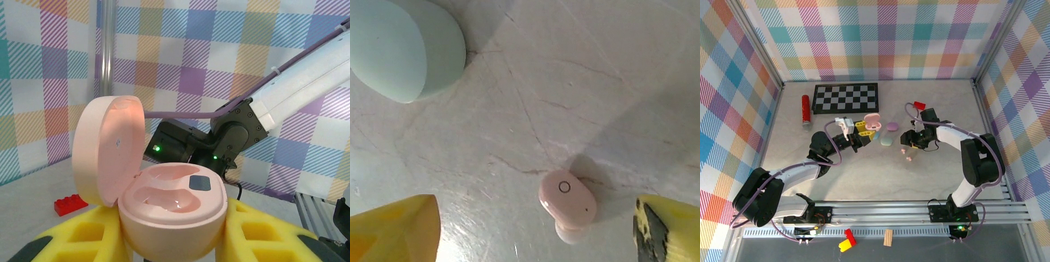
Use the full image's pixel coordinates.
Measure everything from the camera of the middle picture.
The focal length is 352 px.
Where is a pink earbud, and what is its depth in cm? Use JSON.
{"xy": [567, 201], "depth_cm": 11.8}
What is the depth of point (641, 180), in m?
0.11
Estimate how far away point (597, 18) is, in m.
0.11
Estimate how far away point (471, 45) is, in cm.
14.4
